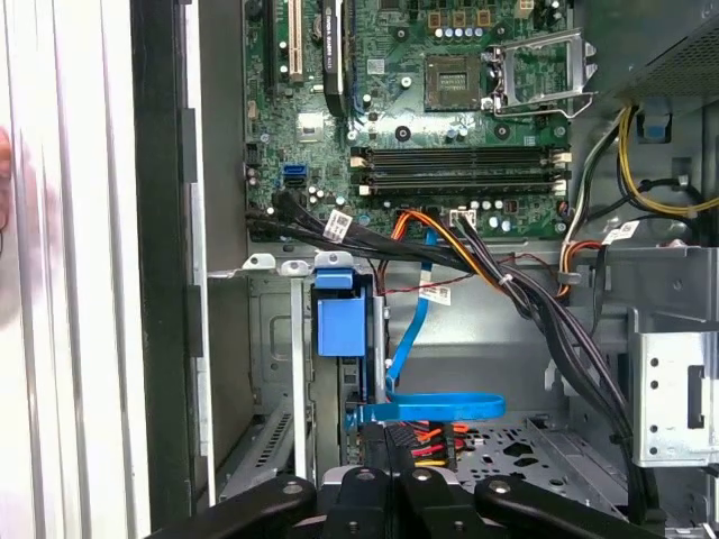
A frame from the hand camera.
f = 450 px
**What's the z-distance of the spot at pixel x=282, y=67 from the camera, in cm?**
I'd estimate 32.8 centimeters.

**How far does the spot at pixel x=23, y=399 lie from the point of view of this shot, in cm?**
That's 37.2 centimeters.

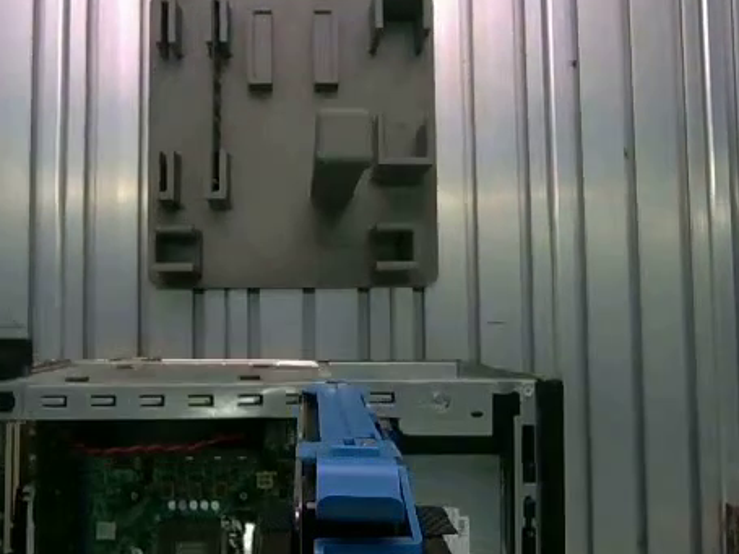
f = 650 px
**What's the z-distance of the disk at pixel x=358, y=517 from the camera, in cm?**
I'd estimate 12.6 centimeters.

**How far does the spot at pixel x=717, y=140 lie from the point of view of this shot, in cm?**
That's 50.8 centimeters.

